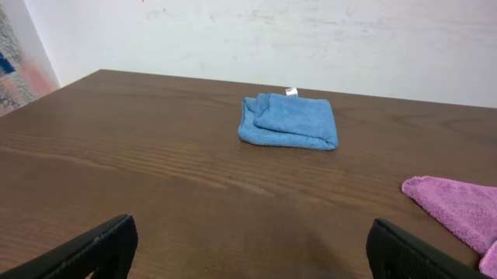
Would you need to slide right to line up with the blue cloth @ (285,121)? yes
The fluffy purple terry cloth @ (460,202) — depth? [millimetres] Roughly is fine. 311
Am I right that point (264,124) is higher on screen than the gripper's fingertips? yes
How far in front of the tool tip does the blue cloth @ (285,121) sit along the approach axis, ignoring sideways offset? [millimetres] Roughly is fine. 318
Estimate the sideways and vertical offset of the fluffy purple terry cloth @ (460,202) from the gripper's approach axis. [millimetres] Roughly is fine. right: 262, down: 135
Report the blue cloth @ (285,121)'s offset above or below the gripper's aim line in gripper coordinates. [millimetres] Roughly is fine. down: 84
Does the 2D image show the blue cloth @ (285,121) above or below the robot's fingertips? above
